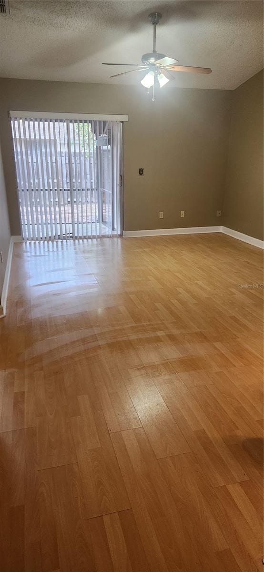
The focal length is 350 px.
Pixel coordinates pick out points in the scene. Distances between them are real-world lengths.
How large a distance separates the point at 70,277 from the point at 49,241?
2.07 metres

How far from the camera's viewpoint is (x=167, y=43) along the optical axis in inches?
171

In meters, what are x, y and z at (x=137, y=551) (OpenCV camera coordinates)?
(0.02, 0.98, 1.31)

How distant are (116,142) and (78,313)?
3.93 meters

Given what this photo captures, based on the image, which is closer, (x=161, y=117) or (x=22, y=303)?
(x=22, y=303)

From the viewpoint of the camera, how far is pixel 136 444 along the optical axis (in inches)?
71.1

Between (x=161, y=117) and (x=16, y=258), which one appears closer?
(x=16, y=258)

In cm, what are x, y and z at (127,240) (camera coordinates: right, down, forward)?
(-8, -80, 629)

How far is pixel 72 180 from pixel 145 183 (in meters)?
1.31

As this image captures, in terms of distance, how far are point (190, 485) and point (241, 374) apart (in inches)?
39.3

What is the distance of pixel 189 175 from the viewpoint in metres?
6.60

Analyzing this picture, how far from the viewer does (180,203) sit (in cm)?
669

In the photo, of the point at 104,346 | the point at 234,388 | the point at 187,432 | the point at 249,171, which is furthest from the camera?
the point at 249,171

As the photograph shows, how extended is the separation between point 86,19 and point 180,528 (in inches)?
177

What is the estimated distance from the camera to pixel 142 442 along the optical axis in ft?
5.98

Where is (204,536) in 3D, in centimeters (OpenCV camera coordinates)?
(28, 96, 136)

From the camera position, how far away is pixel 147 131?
6141mm

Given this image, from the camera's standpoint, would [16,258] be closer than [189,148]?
Yes

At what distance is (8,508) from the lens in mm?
1459

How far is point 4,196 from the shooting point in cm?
515

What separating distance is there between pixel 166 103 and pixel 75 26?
2523mm

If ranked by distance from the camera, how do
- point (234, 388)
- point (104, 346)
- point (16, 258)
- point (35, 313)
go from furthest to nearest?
point (16, 258) → point (35, 313) → point (104, 346) → point (234, 388)

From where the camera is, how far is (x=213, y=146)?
6578 millimetres
